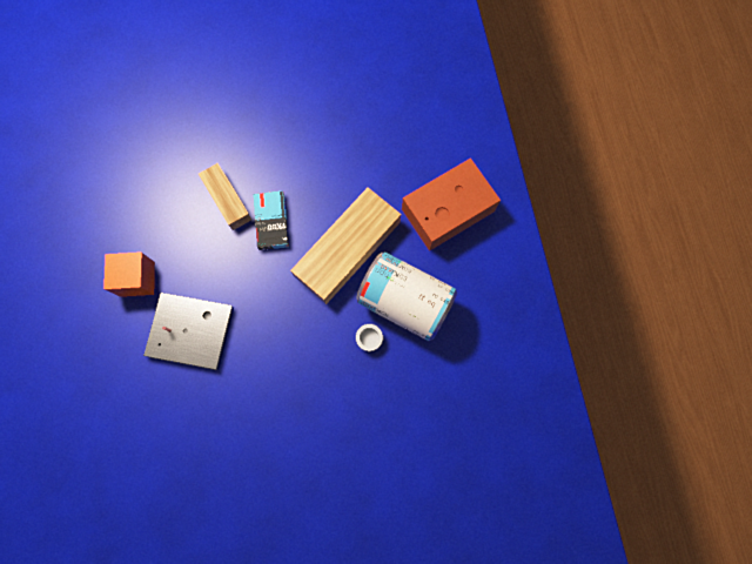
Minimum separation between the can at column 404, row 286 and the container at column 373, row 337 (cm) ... 1.7 cm
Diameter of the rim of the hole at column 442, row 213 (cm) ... 1.9 cm
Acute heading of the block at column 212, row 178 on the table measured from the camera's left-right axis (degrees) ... 58°
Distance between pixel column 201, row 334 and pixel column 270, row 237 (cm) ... 15.5 cm
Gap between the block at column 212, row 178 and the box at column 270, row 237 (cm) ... 0.6 cm
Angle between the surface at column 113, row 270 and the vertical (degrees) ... 90°
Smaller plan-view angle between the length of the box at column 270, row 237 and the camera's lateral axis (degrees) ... 83°
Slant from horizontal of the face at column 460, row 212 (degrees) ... 0°
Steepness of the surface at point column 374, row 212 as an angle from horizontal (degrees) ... 0°
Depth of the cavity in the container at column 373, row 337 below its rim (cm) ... 1.2 cm
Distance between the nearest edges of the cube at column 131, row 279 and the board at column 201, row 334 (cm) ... 1.4 cm
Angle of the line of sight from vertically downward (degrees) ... 14°
